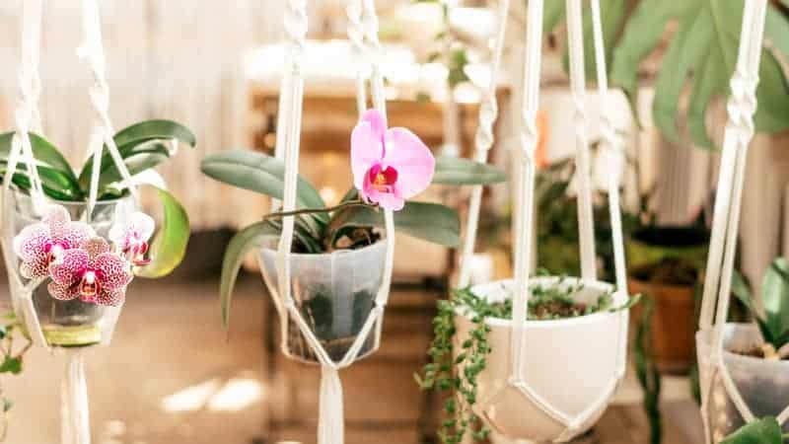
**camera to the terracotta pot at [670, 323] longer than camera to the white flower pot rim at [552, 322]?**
Yes

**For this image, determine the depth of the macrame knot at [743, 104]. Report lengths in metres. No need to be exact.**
Around 1.17 m

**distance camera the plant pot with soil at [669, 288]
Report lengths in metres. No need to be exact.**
Around 2.03 m

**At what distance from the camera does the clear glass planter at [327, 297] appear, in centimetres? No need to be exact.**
Around 118 cm

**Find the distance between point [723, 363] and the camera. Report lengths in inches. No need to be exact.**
Around 48 in

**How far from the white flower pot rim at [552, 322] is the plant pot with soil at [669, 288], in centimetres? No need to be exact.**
Around 87 cm

